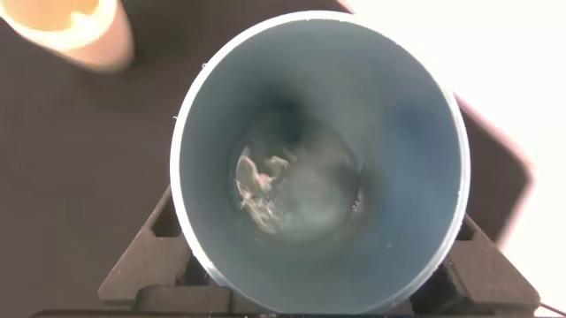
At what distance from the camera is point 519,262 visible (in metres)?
0.45

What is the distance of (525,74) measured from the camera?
0.46 m

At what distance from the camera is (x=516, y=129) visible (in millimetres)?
455

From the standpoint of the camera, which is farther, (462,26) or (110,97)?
(462,26)

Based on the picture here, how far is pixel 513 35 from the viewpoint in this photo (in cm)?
46.2

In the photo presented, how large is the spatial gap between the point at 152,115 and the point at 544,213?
1.993 ft

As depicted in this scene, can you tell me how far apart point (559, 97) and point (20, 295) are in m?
0.80

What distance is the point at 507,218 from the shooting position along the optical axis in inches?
17.57

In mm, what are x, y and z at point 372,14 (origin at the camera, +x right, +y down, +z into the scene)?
(128, -205, 396)

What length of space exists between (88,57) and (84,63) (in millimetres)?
22

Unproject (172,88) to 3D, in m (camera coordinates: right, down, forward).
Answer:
(-0.125, -0.084, 0.327)

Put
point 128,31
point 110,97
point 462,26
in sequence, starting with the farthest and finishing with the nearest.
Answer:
1. point 462,26
2. point 110,97
3. point 128,31

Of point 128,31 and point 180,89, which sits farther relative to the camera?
point 180,89

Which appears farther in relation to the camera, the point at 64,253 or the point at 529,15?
the point at 529,15

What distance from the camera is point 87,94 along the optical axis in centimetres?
30.8

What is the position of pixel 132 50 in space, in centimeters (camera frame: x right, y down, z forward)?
(-16.2, -12.2, 31.1)

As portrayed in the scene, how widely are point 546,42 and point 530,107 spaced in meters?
0.12

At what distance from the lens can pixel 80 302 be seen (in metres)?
0.30

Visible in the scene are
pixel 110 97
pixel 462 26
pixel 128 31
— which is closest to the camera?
pixel 128 31

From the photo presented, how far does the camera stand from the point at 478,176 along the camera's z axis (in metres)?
0.43

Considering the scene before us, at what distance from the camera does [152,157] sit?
1.060 feet

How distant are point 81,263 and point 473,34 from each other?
61.4cm

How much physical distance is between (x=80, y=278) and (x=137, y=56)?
0.25 m
